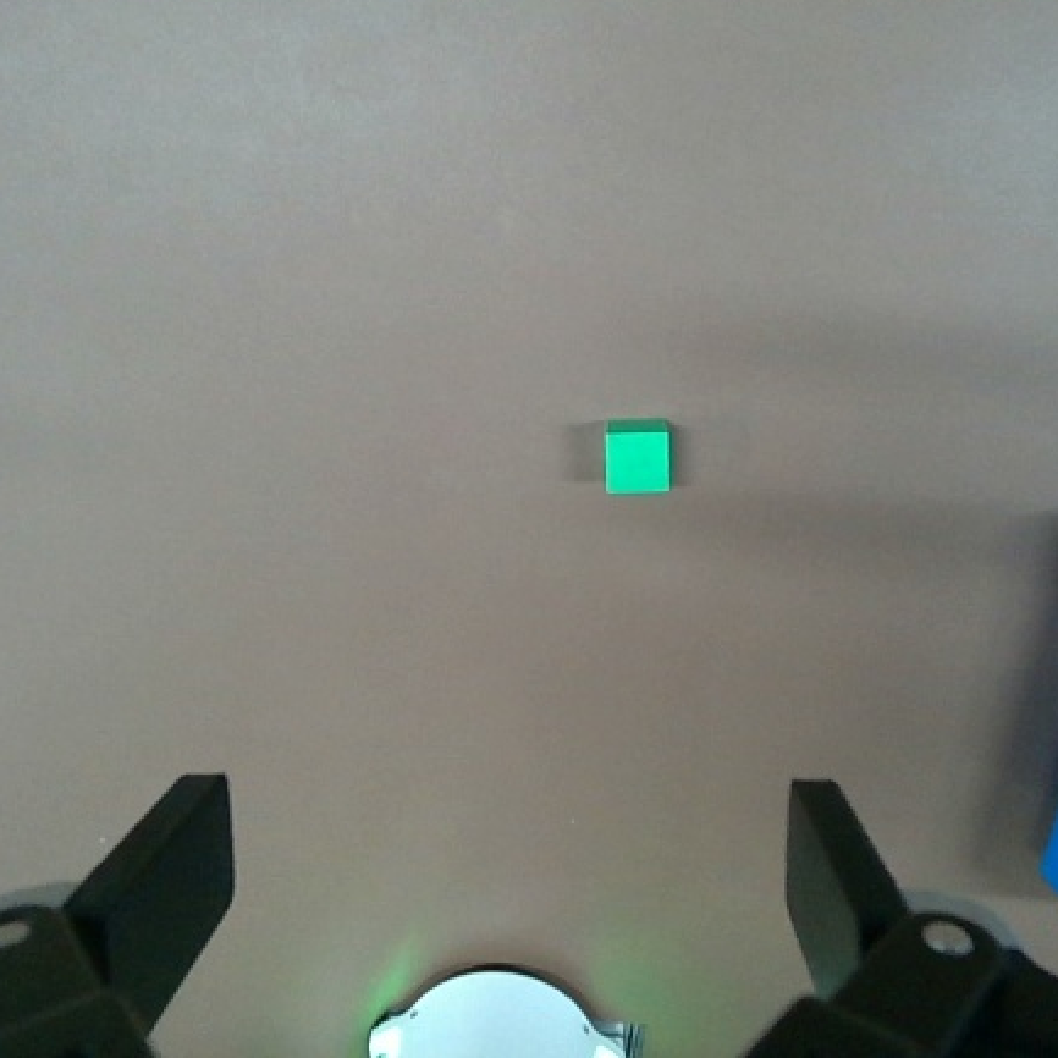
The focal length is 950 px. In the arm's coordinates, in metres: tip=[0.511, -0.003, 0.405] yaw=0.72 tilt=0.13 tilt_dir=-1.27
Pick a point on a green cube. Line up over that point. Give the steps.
Green cube: pixel (636, 460)
Where the gripper would land: (588, 457)
Offset right in the picture ≈ 0.026 m
Offset up in the picture ≈ 0.000 m
Picture right, in the arm's axes = (cos(yaw), sin(yaw)) = (cos(0.72), sin(0.72)) = (0.752, 0.659)
Picture up, in the arm's axes = (-sin(yaw), cos(yaw)) = (-0.659, 0.752)
Move = offset right * picture right + offset up * picture up = 0.026 * (0.752, 0.659) + 0.000 * (-0.659, 0.752) = (0.020, 0.017) m
New position = tip + move = (0.511, -0.003) + (0.020, 0.017) = (0.531, 0.014) m
Distance to move = sqrt(0.020^2 + 0.017^2) = 0.026 m
Already lined up (within 0.02 m)? 0.026 >= 0.02, so no
